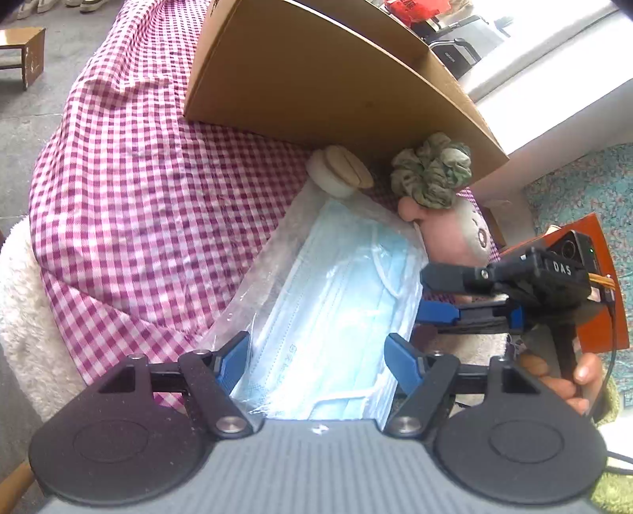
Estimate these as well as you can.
Input: Camera distance of the green scrunchie at x=433, y=176 (millimetres)? Reply in plain English.
Output: Maybe 267 millimeters.
Input: what's the real distance the beige puff at x=340, y=174 to the green scrunchie at x=433, y=176
[millimetres] Reply in plain English.
Output: Best guess: 98 millimeters.
Input: How far does the camera sit from the beige puff at x=340, y=174 (millimetres)? Reply in plain English.
Output: That's 245 millimeters.
Input: What distance separates the cardboard box at x=336, y=79 from the camera (millimetres)? Reply in plain English.
Output: Estimated at 203 millimeters.
Input: What depth does the camera see the spot at pixel x=293, y=468 at (millimetres)? Reply in plain English.
Output: Around 48 millimeters.
Input: How far away from the viewer does the spot at pixel x=250, y=118 sit (millimetres)? Reply in plain English.
Output: It's 226 millimeters away.
Input: Compute the depth of the spot at pixel x=412, y=56 in camera coordinates. [millimetres] Reply in plain English.
Output: Depth: 436 millimeters.
Input: Find the distance between the spot at pixel x=484, y=241 and the camera. [millimetres] Reply in plain English.
Output: 271 millimeters from the camera.
